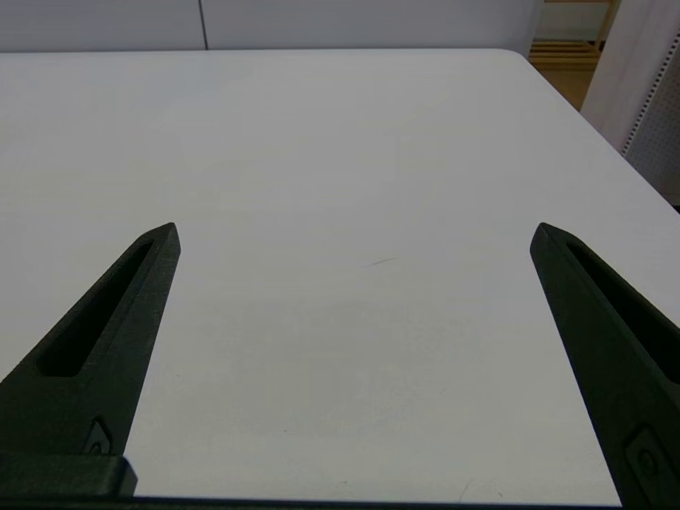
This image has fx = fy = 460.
how far apart the point at (276, 44) and the point at (177, 400)
(Unit: cm) Round it. Digits only.
52
How far back from the lens is the point at (177, 400), in cm? Round it. Digits only.
26
How far away from the viewer does the point at (276, 44) sit, in cm? Round it. Digits only.
62
The point at (416, 91) vs the point at (467, 481), which is nearer the lens?
point at (467, 481)
More than 66cm between the camera and the point at (287, 234)? Reply YES or NO.
NO
camera to the point at (65, 454) distance pls
(Unit: cm) Round it. Digits only.
7
Along the viewing direction, how far away is the point at (18, 458), in cm? Round it. Digits only.
6
The point at (467, 481) from the point at (65, 454), distance, in cm? Round it. Digits only.
21
